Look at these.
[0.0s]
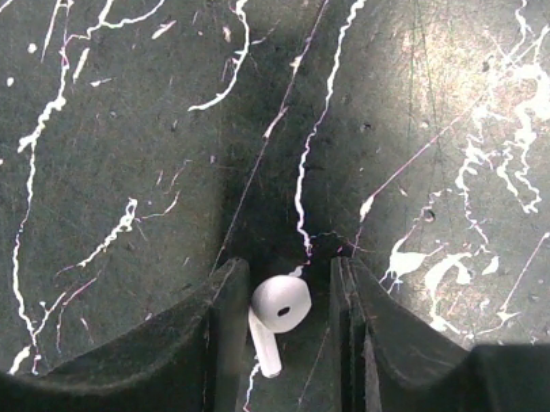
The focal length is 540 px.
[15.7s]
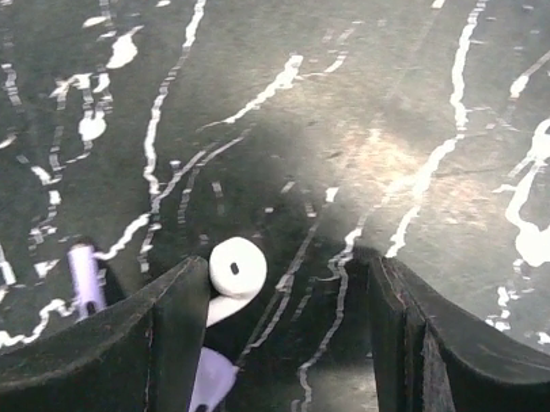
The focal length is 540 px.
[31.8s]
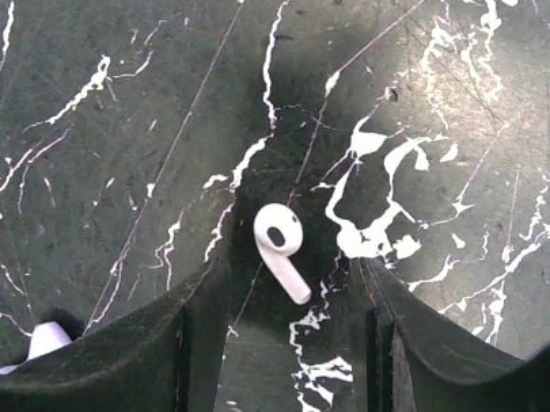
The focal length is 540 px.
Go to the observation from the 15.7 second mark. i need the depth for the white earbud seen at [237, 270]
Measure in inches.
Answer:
The estimated depth of the white earbud seen at [237, 270] from the camera is 5.9 inches.
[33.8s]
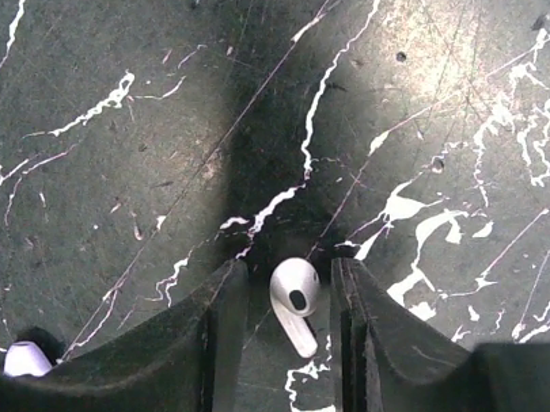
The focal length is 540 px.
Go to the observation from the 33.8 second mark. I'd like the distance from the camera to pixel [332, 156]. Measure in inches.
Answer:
The camera sees pixel [332, 156] at a depth of 5.5 inches.
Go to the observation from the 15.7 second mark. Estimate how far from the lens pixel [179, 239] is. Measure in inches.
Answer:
The depth of pixel [179, 239] is 6.1 inches.
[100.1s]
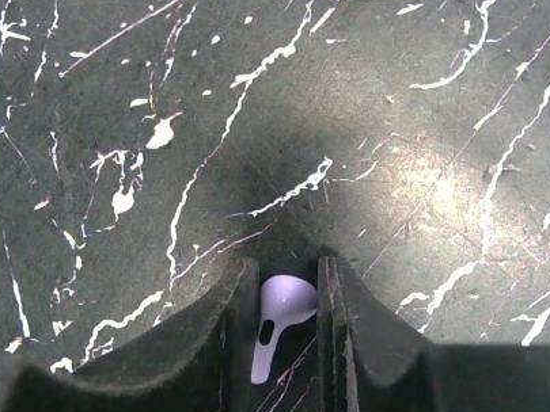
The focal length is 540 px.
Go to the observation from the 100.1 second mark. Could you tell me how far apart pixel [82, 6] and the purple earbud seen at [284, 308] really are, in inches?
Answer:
In the real scene, pixel [82, 6] and the purple earbud seen at [284, 308] are separated by 4.0 inches, point to point.
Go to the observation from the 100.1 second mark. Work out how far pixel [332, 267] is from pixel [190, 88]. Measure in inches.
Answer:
Pixel [190, 88] lies at a distance from pixel [332, 267] of about 2.5 inches.
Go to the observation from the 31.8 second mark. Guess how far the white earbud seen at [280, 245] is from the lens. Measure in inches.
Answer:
The distance from the camera to the white earbud seen at [280, 245] comes out to 6.4 inches.
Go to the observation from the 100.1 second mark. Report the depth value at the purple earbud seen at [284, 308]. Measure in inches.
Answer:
The photo places the purple earbud seen at [284, 308] at a depth of 5.6 inches.
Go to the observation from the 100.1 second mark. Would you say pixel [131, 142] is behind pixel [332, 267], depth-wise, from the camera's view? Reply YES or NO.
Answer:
YES.
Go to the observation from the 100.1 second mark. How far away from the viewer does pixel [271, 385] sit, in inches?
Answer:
Looking through the camera, pixel [271, 385] is about 6.2 inches away.
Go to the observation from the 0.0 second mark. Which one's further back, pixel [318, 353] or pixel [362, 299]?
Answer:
When pixel [318, 353] and pixel [362, 299] are compared by camera distance, the farther is pixel [318, 353].
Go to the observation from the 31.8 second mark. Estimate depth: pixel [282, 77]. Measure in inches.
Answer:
The photo places pixel [282, 77] at a depth of 6.0 inches.
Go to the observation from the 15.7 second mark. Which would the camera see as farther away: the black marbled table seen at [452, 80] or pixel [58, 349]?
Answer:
Comparing how far the black marbled table seen at [452, 80] and pixel [58, 349] are from the camera, the farther is the black marbled table seen at [452, 80].
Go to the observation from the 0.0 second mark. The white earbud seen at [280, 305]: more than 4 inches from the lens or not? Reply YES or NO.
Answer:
YES.
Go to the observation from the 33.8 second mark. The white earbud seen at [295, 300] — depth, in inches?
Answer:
The distance between the lens and the white earbud seen at [295, 300] is 5.7 inches.
